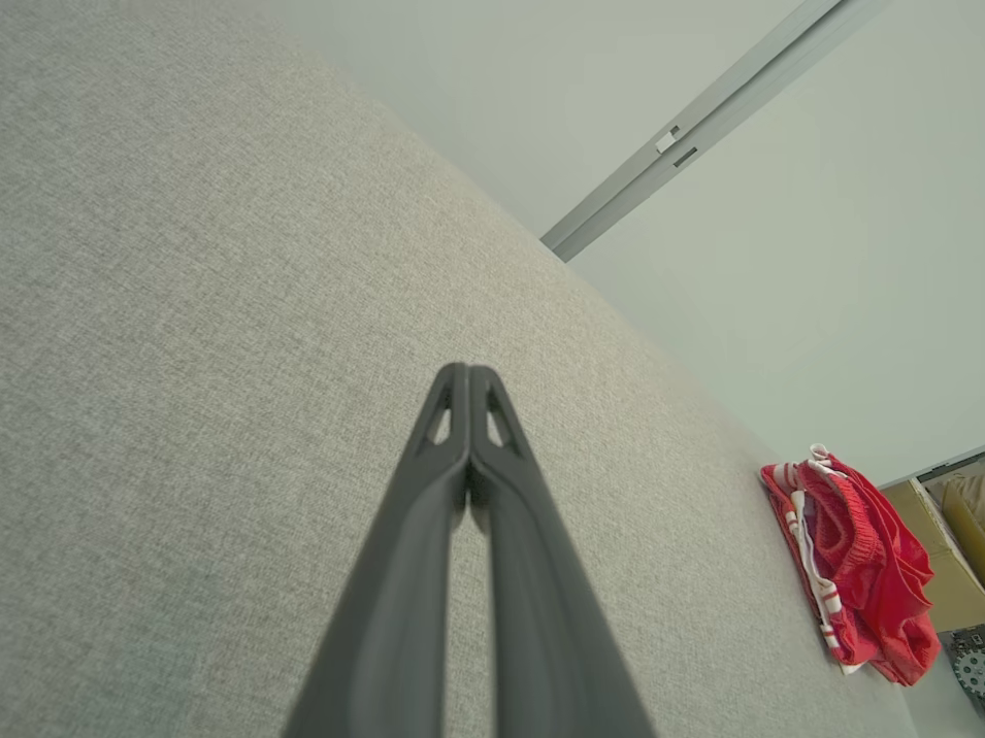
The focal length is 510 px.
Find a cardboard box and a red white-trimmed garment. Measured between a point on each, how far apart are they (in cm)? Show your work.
Cardboard box: at (972, 585), depth ≈ 96.3 cm
Red white-trimmed garment: at (861, 560), depth ≈ 37.8 cm
Offset in the image plane ≈ 79.9 cm
Depth offset = 96.3 − 37.8 = 58.5 cm
Total distance = √(offset in the image plane² + depth offset²) = √(79.9² + 58.5²) = 99.0 cm
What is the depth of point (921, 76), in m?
0.566
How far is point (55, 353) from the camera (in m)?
0.141
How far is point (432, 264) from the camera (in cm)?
28.6
